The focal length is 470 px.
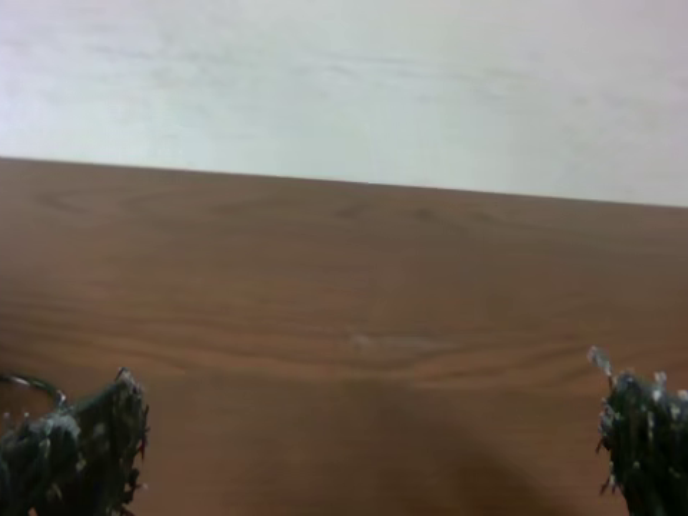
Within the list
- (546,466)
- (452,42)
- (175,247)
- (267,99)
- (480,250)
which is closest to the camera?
(546,466)

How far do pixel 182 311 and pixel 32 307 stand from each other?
0.11m

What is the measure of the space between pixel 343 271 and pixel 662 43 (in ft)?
1.51

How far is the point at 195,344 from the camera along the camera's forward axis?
1.132ft

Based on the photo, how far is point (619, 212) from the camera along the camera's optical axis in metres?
0.59

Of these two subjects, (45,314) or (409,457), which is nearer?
(409,457)

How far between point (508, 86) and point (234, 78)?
1.067ft

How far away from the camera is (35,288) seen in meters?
0.39

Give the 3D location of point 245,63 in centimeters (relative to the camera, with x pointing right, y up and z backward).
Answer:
(-11.3, 22.6, -54.3)

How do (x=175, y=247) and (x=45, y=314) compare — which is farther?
(x=175, y=247)

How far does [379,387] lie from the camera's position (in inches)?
12.56

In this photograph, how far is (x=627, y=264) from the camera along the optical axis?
480 mm

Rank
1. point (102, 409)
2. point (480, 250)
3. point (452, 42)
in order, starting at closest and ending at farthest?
point (102, 409), point (480, 250), point (452, 42)

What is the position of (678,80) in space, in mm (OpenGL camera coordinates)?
(402, 213, -536)

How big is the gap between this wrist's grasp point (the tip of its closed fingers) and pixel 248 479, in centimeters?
19.4

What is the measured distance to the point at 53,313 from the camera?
365 millimetres

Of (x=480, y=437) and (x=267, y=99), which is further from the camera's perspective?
(x=267, y=99)

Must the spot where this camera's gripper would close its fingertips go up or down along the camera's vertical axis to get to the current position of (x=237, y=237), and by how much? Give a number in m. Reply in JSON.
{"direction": "up", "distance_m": 0.056}

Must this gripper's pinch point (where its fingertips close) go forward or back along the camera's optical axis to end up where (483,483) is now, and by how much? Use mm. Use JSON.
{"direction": "forward", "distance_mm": 168}

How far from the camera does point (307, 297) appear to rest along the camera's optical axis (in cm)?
40.1

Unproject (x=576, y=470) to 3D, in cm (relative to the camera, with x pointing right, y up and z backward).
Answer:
(14.0, -12.8, -27.1)

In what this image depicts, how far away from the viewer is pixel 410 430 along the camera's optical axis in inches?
11.44

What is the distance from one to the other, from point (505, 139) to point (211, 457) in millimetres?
495

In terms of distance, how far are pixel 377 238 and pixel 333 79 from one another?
20.4 centimetres

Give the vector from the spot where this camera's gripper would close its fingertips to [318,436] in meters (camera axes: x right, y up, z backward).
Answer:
(-0.019, -0.074, -0.190)

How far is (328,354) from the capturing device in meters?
0.34

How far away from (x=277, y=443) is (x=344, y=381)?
0.212 feet
